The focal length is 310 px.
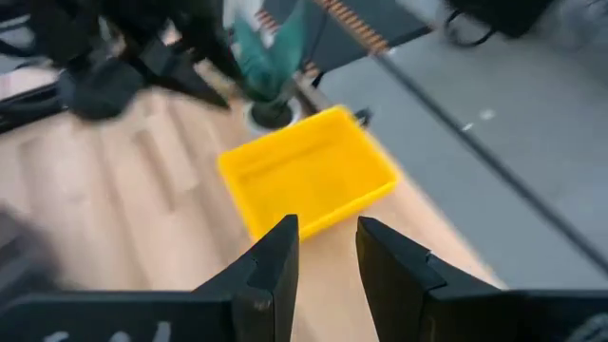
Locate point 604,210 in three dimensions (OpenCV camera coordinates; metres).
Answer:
(1.548, 0.195, 1.570)

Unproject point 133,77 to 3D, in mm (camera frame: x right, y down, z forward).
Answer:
(-118, -67, 217)

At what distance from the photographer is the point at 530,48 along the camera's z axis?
223.6cm

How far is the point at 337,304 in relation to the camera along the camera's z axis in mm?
319

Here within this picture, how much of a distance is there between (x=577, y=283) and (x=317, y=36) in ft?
6.912

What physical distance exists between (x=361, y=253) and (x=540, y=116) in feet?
7.696

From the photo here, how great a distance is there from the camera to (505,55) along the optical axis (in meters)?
2.199

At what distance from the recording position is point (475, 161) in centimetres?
172.0

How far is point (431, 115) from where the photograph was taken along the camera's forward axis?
1.901m

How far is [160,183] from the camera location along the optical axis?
559 millimetres

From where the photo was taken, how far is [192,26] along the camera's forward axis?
25.2 centimetres

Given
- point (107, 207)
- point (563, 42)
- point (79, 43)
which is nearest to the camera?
point (79, 43)

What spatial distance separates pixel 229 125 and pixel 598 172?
6.781 ft

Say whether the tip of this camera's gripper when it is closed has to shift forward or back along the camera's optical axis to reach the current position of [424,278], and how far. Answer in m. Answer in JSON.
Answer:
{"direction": "back", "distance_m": 0.045}

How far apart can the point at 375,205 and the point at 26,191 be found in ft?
2.008

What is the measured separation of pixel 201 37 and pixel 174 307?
269 mm

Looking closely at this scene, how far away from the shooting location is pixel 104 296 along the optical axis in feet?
0.117

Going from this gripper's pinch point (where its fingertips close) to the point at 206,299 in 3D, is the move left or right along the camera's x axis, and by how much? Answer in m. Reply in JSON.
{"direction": "left", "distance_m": 0.021}

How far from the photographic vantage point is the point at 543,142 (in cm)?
179.0

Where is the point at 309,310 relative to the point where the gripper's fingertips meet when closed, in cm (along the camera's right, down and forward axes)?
(-0.3, 12.2, 20.6)

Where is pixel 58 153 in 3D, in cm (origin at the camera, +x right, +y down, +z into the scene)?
(-47.4, -3.7, 59.7)

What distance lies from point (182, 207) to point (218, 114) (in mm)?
215

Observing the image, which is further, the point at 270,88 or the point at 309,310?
the point at 270,88

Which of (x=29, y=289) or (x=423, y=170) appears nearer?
(x=29, y=289)

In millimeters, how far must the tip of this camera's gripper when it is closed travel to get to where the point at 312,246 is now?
249

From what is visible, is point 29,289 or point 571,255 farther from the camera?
point 571,255

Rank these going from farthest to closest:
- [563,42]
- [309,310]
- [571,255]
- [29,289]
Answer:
1. [563,42]
2. [571,255]
3. [29,289]
4. [309,310]
